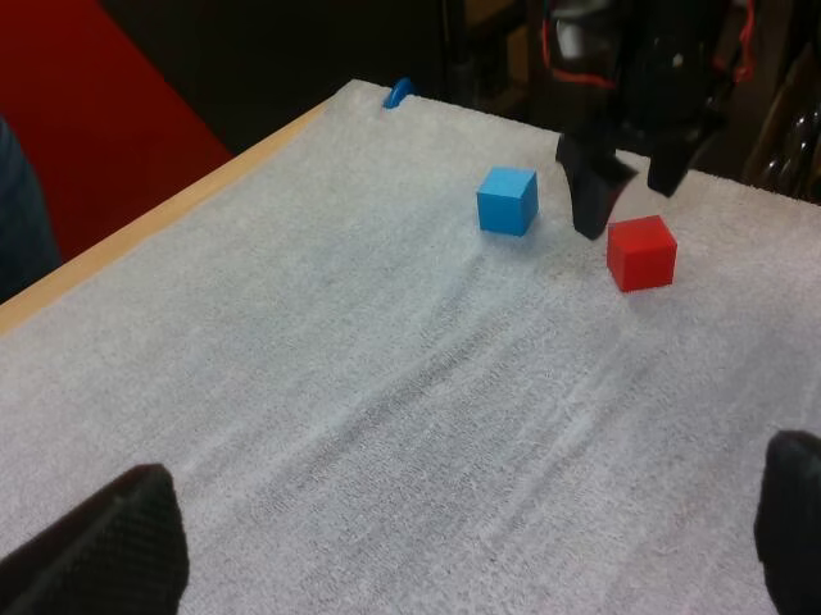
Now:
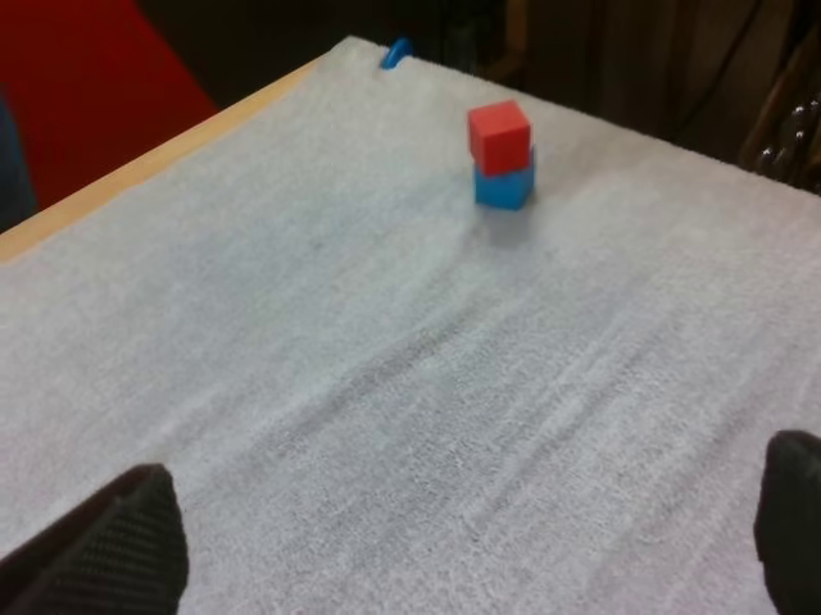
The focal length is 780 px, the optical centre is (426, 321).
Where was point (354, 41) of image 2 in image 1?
[358, 84]
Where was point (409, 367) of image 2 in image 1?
[422, 394]
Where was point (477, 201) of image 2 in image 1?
[482, 229]
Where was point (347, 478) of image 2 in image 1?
[365, 505]
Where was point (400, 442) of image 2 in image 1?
[416, 468]
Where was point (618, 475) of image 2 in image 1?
[631, 489]
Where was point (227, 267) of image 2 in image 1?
[243, 307]
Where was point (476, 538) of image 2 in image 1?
[493, 558]
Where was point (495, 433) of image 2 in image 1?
[508, 454]
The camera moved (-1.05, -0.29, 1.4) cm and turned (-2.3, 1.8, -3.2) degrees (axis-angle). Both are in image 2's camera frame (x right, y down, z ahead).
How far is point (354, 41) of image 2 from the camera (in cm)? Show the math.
Same point in image 1: (358, 84)
Lens distortion: small
Corrected for the turn = (358, 84) rotated by (2.3, -1.8, 3.2) degrees = (347, 44)
Shift in x = 347 - 354 = -7 px, too small to triangulate
Estimated depth ≈ 80.0 cm
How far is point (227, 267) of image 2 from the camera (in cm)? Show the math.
Same point in image 1: (243, 307)
Lens distortion: small
Corrected for the turn = (243, 307) rotated by (2.3, -1.8, 3.2) degrees = (219, 264)
Shift in x = 219 - 227 = -8 px, too small to triangulate
Estimated depth ≈ 57.4 cm
